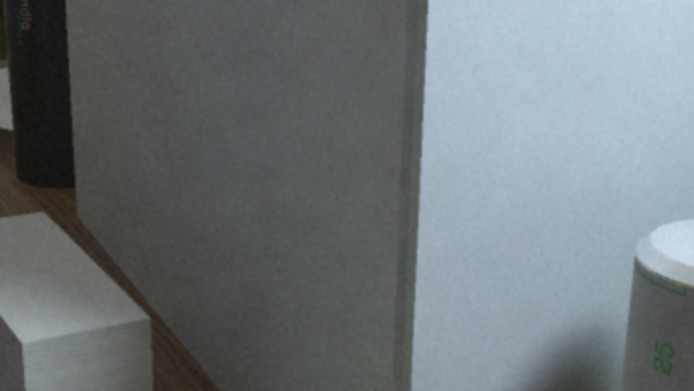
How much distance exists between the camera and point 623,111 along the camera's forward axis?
1.340ft

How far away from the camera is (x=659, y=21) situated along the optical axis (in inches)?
15.88

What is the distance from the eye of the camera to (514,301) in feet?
1.36

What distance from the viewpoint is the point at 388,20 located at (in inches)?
15.04

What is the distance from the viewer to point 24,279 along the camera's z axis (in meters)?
0.51

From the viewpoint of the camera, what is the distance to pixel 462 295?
403mm

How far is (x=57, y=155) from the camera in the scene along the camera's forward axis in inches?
31.88

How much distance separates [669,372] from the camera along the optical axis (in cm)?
36.7

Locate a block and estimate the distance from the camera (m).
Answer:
[47, 356], 0.466 m
